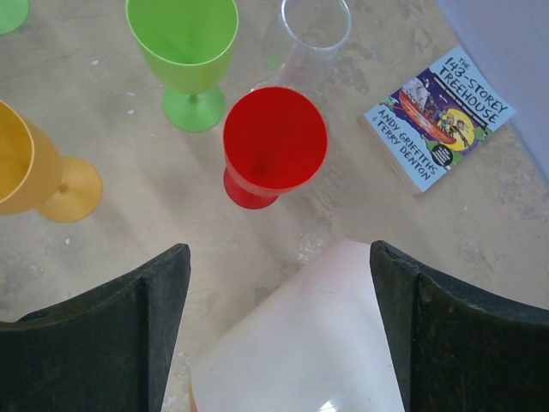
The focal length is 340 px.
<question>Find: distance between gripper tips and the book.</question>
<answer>~15.7 in</answer>
